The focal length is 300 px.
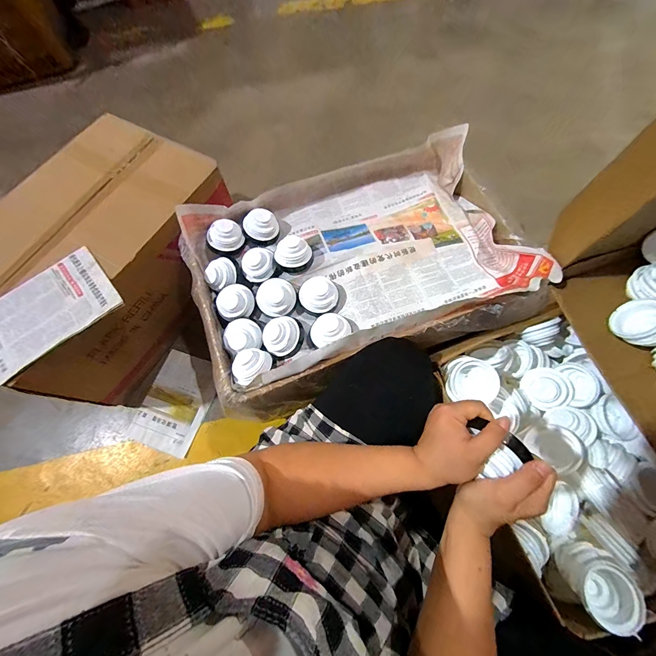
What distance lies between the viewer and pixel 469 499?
0.323 m

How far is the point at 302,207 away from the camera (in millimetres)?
743

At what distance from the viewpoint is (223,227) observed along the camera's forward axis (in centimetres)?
67.4

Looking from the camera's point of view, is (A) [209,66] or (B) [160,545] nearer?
(B) [160,545]

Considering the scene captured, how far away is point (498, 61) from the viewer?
60.05 inches

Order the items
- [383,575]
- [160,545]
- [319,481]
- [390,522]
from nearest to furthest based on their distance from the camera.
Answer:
1. [160,545]
2. [319,481]
3. [383,575]
4. [390,522]

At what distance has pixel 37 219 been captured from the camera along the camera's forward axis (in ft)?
2.668

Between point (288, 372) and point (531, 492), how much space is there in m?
0.386

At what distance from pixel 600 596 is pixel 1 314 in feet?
3.742

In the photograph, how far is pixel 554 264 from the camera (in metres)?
0.575

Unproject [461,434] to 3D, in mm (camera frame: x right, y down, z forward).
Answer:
(142, 112, 321)

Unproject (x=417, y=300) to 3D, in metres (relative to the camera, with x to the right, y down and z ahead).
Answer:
(0.191, -0.059, 0.652)

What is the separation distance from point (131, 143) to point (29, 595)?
0.909 meters

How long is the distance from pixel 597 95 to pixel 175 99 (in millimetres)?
1867

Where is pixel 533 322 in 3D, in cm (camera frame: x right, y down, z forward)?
(40.4, -1.1, 59.7)

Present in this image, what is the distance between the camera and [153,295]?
2.472 feet

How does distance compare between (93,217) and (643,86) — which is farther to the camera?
(643,86)

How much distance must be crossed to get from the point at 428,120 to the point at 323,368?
1.288 meters

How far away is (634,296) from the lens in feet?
1.871

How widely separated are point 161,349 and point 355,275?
0.588 meters

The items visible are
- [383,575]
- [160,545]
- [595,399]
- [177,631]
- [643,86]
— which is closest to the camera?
[177,631]

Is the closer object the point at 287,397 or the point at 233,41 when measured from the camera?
the point at 287,397

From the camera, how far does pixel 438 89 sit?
1.327m
